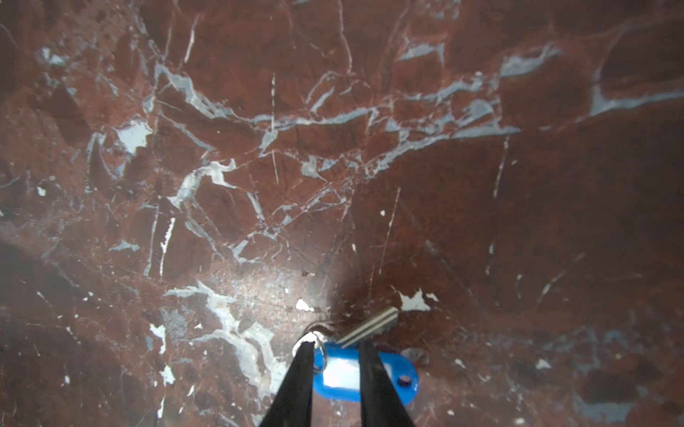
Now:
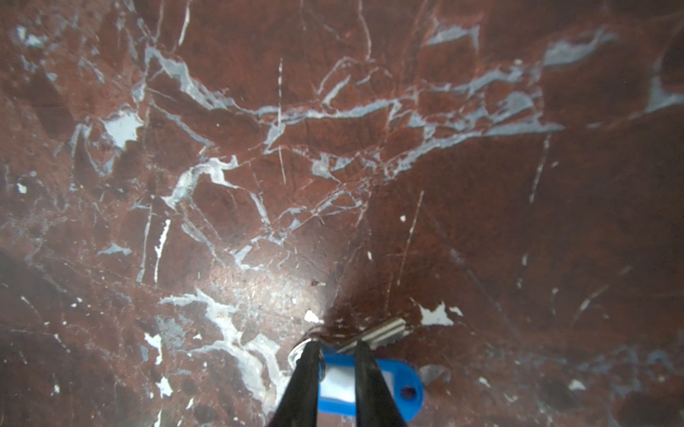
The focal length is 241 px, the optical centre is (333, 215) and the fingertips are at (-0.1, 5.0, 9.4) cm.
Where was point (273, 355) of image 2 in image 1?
[267, 342]
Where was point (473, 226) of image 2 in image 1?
[445, 219]
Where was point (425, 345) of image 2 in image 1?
[405, 329]
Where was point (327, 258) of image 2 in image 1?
[316, 250]
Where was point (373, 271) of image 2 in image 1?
[357, 262]
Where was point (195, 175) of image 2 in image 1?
[197, 177]
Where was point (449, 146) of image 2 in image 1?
[421, 148]
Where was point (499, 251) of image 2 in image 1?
[468, 241]
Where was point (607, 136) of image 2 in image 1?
[557, 137]
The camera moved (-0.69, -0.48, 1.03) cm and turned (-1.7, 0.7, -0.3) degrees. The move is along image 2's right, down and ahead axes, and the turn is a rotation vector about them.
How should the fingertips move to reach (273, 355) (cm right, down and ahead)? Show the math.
Same point in image 1: (267, 342)
Lens distortion: small
Without the rotation = (267, 342) rotated by (1.7, -0.7, 0.3) degrees = (264, 333)
Shift in y = 333 - 355 = -22 px
Pixels from centre = 333 - 215 = 118 px
Depth = (focal length * move down - pixels from centre * move ahead) / shift = (241 * (-0.48) - 118 * 1.03) / (-22) = (-115.68 - 121.54) / (-22) = -237.22 / (-22) = 10.8 cm
Right of the camera ~ -2.7 cm
Down from the camera ~ 5.9 cm
From the fingertips = (right, down, depth) - fingertips = (-2.7, 5.9, 10.8) - (-0.1, 5.0, 9.4) = (-2.6, 0.9, 1.4) cm
Between the fingers? maybe
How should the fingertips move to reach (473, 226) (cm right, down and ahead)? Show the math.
Same point in image 1: (445, 219)
Lens distortion: small
Without the rotation = (445, 219) rotated by (1.7, -0.7, 0.3) degrees = (441, 212)
Shift in x = 441 - 473 = -32 px
Pixels from centre = 441 - 333 = 108 px
Depth = (focal length * move right - pixels from centre * move ahead) / shift = (241 * (-0.69) - 108 * 1.03) / (-32) = (-166.29 - 111.24) / (-32) = -277.53 / (-32) = 8.7 cm
Right of the camera = (x - centre x) * depth / focal length = (473 - 333) * 8.7 / 241 = 5.1 cm
Down from the camera = (y - centre y) * depth / focal length = (226 - 215) * 8.7 / 241 = 0.4 cm
From the fingertips = (right, down, depth) - fingertips = (5.1, 0.4, 8.7) - (-0.1, 5.0, 9.4) = (5.2, -4.6, -0.7) cm
Between the fingers? no
